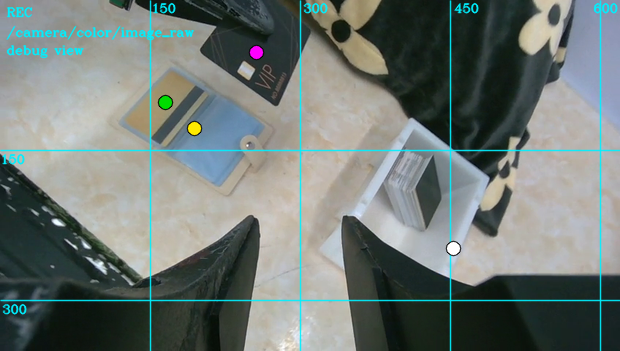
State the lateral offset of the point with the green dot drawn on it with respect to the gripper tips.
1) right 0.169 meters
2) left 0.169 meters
2) left 0.169 meters
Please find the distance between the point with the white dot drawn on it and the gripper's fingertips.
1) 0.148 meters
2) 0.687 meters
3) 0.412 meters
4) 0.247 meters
4) 0.247 meters
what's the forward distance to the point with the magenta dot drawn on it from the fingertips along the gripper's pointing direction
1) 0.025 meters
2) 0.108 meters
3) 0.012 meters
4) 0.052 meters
2) 0.108 meters
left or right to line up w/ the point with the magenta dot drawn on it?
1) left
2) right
1) left
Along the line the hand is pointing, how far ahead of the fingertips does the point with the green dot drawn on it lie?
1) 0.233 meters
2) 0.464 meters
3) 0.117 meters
1) 0.233 meters
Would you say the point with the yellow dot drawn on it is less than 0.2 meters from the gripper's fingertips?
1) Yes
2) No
2) No
